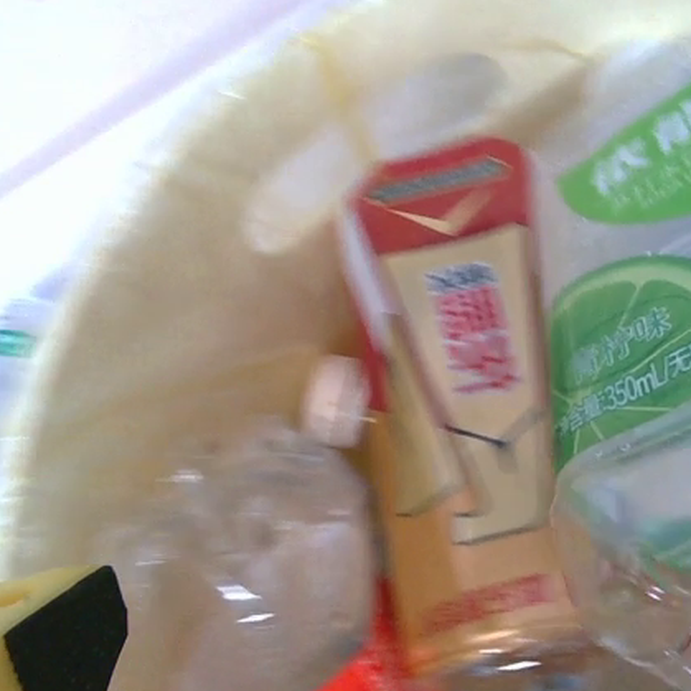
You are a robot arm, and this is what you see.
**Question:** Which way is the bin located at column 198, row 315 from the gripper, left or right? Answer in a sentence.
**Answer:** The bin is positioned to the gripper's left.

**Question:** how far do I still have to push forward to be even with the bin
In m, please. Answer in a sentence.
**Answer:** Ignoring sideways offset, the bin is ahead of the fingertips along the gripper's axis by 0.102 metres.

